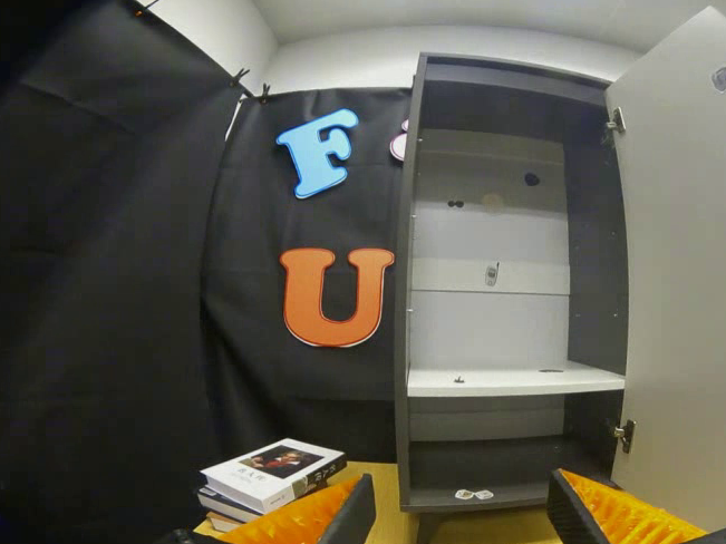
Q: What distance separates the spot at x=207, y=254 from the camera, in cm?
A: 98.0 cm
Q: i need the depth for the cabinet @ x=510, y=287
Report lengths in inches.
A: 27.4 in
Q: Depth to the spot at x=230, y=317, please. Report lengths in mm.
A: 944 mm
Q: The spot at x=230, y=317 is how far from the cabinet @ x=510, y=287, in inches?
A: 28.8 in
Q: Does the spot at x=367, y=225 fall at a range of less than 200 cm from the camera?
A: Yes
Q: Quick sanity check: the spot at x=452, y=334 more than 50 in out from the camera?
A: No
